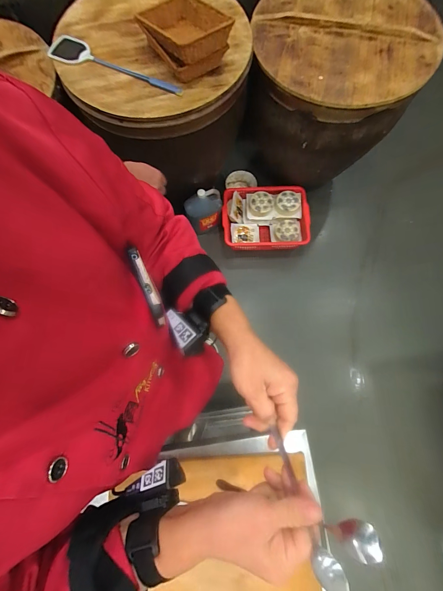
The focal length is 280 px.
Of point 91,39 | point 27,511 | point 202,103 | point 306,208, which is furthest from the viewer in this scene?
point 306,208

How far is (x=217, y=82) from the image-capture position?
0.927 metres

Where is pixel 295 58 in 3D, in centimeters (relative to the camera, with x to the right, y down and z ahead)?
(28.1, -90.3, 105.5)

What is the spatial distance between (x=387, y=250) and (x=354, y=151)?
28.43 inches

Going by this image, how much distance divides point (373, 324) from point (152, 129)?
165.2 cm

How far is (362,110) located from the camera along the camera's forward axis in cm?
102.0

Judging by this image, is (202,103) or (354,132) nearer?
(202,103)

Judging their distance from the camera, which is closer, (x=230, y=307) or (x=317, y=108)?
(x=230, y=307)

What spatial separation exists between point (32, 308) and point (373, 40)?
149.9 centimetres

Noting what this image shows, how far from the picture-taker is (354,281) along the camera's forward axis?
1.816 m

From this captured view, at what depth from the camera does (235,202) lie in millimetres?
1560

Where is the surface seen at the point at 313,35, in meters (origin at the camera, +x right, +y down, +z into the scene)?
(0.366, -1.033, 1.099)

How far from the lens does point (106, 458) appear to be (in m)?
0.256

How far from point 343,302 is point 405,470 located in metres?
0.970

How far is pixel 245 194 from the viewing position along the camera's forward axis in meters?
1.565

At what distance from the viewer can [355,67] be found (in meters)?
1.000

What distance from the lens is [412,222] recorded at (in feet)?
5.340

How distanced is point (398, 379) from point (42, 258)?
194.1cm

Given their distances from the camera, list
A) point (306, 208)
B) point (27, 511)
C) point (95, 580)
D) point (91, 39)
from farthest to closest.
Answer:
point (306, 208), point (91, 39), point (95, 580), point (27, 511)

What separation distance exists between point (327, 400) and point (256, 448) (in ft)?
4.477

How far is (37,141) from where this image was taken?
19.0 cm

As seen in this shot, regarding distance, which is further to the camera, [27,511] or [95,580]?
[95,580]

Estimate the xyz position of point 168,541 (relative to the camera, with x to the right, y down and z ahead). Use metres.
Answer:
(-0.051, 0.234, 0.263)
